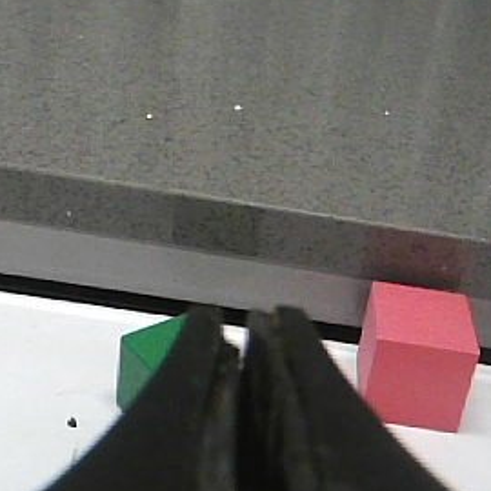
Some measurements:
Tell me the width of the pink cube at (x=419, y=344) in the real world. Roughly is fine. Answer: I'd put it at 3 in.
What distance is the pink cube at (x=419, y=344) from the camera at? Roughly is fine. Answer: Estimated at 20 in.
